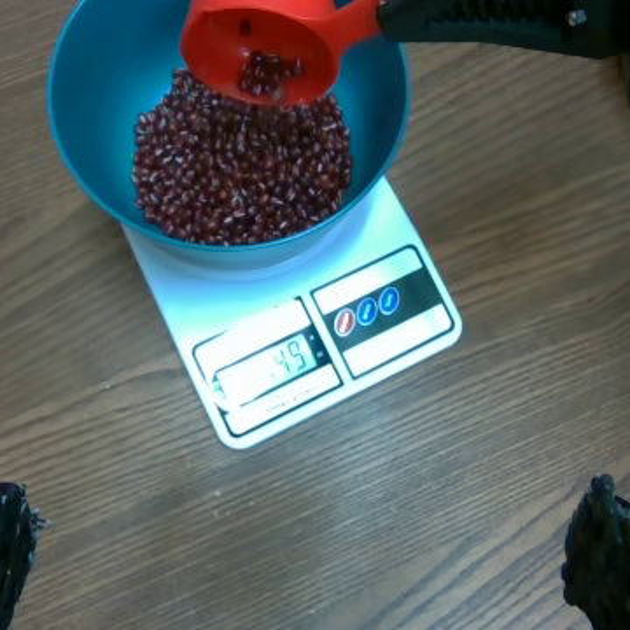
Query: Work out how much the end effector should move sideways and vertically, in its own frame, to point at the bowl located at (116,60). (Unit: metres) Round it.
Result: 0.10 left, 0.06 up
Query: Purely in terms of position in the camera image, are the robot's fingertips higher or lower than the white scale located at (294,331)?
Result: lower
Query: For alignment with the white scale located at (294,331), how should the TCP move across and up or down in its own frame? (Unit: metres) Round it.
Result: 0.01 left, 0.08 down
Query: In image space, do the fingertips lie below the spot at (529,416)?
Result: yes
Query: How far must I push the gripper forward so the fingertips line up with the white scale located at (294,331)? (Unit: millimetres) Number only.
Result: 211
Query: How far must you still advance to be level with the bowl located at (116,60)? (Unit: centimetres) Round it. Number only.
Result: 25
